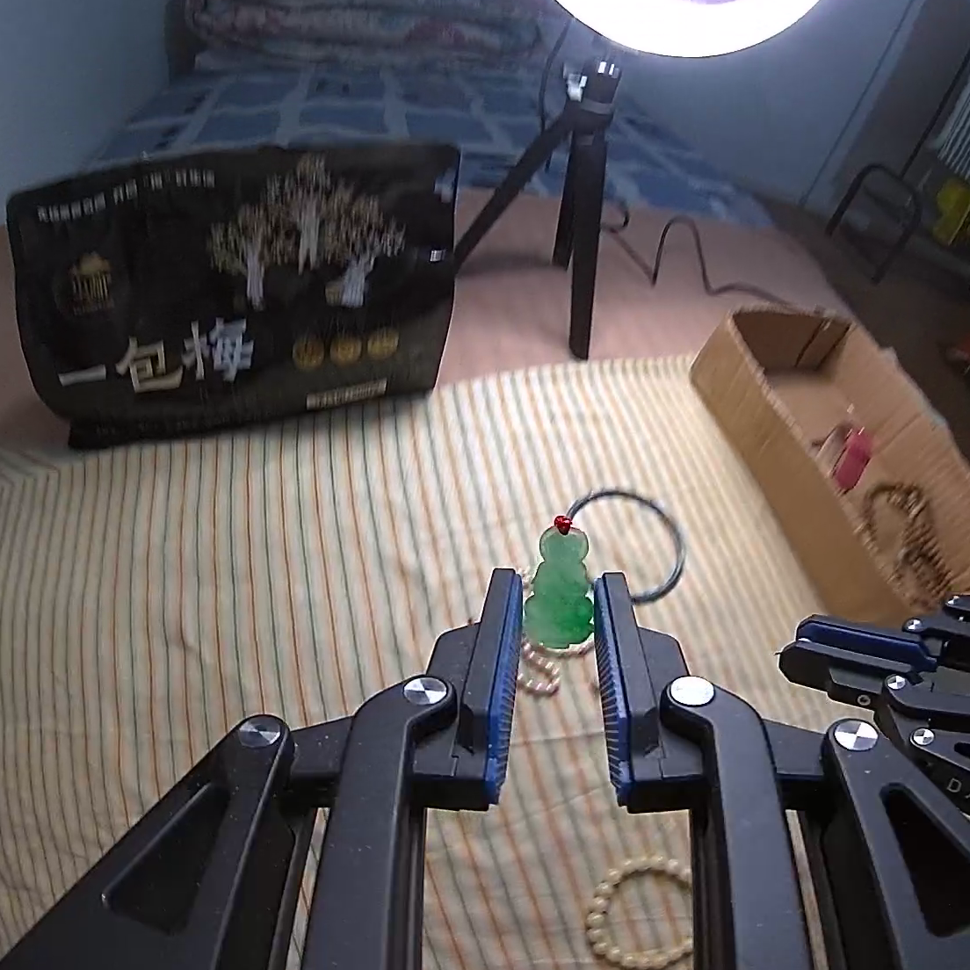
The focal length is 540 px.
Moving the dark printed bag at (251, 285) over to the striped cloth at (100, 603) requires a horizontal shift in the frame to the left.
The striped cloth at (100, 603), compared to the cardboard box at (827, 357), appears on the left side in the image.
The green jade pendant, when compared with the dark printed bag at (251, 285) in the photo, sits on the right.
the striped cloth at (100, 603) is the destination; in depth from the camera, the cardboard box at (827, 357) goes closer
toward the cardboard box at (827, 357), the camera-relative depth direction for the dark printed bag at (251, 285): farther
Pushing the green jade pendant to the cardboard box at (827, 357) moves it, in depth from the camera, farther
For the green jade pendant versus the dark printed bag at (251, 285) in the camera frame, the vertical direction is down.
